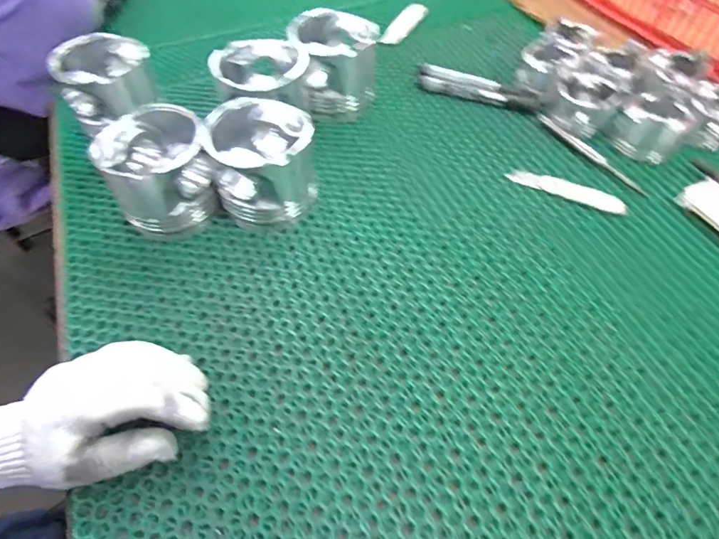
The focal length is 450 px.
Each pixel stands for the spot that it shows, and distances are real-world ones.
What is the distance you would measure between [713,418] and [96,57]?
2.202 ft

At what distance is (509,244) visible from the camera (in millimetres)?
433

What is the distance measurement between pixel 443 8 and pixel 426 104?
0.795ft

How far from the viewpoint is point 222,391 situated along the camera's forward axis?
34.4 centimetres

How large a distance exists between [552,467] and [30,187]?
33.34 inches

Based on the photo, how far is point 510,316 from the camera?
0.39 meters

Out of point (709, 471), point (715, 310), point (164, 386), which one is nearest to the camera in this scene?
point (164, 386)

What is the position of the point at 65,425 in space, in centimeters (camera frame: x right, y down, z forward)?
(-18.2, 9.6, 26.9)

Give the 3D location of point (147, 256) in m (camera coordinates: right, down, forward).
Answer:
(-0.202, -0.013, 0.417)

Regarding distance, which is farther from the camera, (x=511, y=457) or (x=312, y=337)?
(x=312, y=337)

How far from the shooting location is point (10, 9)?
1.661 ft

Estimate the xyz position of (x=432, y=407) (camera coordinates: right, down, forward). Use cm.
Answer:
(5.5, 10.4, 34.2)

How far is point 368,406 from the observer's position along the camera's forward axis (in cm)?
34.0

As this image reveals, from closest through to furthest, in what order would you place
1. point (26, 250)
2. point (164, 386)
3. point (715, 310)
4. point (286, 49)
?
point (164, 386)
point (715, 310)
point (286, 49)
point (26, 250)

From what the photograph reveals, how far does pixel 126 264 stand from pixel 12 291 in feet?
3.69

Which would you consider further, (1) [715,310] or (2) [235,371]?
(1) [715,310]

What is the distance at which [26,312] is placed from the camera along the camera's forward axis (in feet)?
4.16

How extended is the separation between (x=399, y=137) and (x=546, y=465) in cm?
36.2

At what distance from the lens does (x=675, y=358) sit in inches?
14.44

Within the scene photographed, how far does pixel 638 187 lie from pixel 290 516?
45.1cm

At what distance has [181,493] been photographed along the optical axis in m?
0.30

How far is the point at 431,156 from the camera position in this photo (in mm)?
504

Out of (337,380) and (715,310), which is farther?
(715,310)
